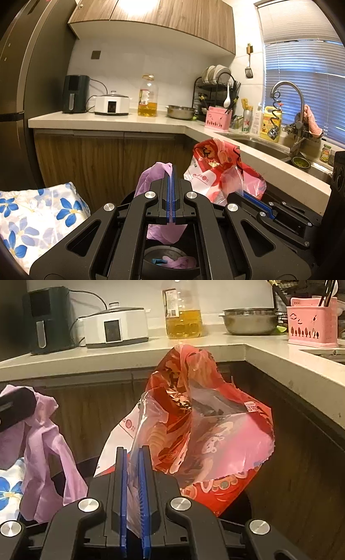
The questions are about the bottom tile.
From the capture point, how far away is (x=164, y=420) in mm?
164

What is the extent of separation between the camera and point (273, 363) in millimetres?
470

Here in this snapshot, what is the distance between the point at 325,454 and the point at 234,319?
31.77 inches

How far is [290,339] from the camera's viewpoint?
0.665 m

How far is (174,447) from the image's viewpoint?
0.507 feet

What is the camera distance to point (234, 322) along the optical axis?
39.17 inches

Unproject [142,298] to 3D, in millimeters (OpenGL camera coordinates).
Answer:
(-131, 592, -1132)

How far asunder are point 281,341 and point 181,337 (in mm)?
423

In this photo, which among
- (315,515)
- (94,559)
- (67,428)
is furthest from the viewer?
(67,428)

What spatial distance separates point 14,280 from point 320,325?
52.48 inches

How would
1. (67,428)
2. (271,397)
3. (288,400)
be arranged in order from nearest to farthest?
(288,400)
(271,397)
(67,428)

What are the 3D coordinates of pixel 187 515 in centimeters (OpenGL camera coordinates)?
(0.6, -3.1, -7.9)

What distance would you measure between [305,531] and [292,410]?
0.233 m

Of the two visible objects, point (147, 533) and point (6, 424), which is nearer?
point (147, 533)

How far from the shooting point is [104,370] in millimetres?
711

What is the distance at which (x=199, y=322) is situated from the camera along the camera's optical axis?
0.998m

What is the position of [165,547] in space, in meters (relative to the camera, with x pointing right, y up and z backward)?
(-0.001, -0.038, -0.070)

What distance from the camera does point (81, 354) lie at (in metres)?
0.784

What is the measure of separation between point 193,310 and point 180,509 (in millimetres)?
1013

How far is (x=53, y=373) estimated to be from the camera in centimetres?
71.4

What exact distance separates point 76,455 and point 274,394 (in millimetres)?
656

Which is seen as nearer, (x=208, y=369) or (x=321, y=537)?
(x=208, y=369)

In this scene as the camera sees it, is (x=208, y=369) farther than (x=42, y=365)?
No
